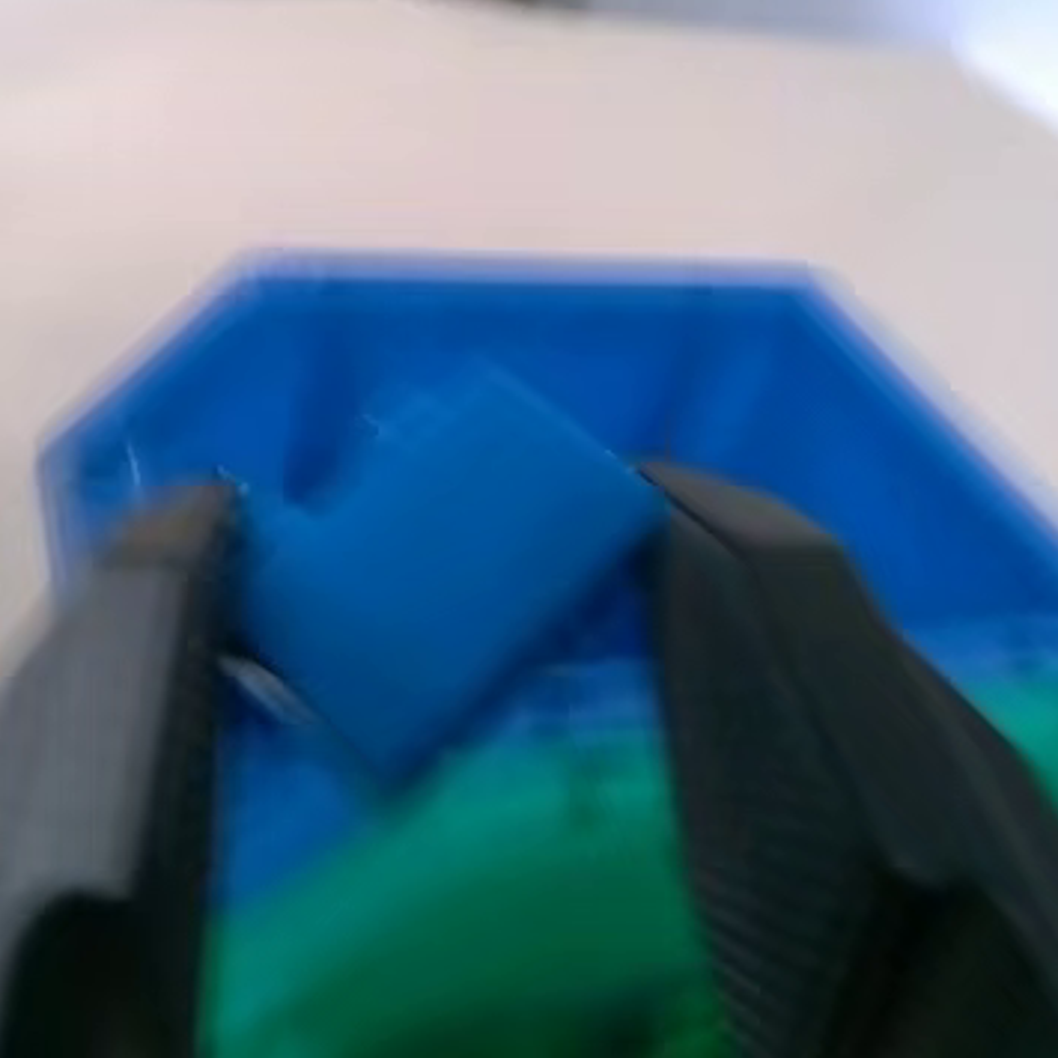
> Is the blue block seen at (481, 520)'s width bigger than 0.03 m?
Nope.
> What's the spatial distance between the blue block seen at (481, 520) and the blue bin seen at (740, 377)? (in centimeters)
21.3 cm.
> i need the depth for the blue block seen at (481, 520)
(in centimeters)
9.0 cm.
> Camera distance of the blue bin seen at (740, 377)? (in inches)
11.2 in.
